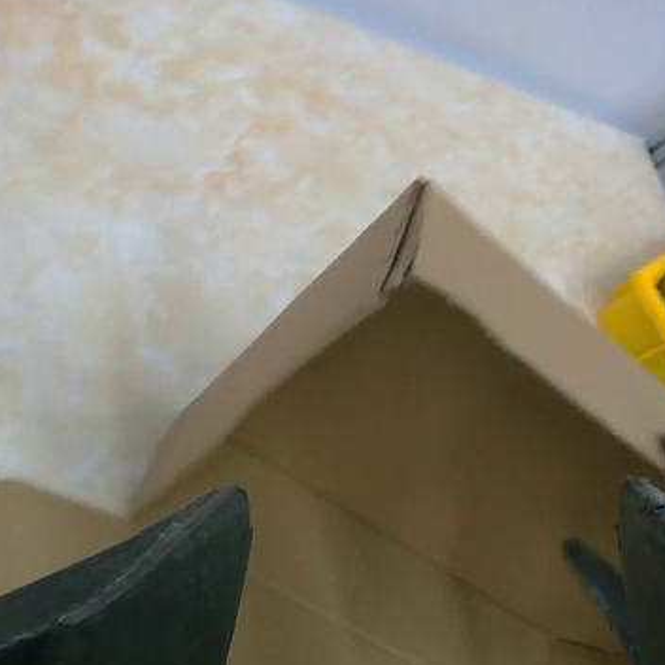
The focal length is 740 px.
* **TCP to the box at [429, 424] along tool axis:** 11.8 centimetres
